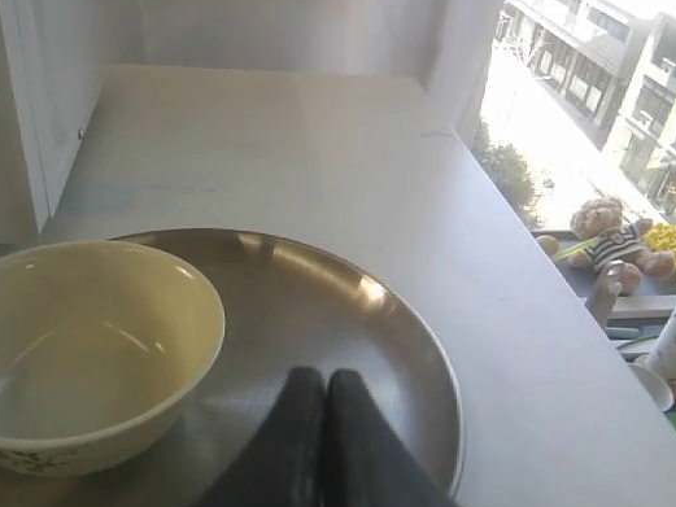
What distance separates the tray located at (340, 301) from the camera? Give it in cm. Roughly is fine. Answer: 33 centimeters
From the camera's viewpoint, is the surface at (266, 62) closer in than the surface at (322, 471)? Answer: nope
Which lies at a shorter distance from the camera: the surface at (280, 480) or the surface at (274, 278)? Answer: the surface at (280, 480)
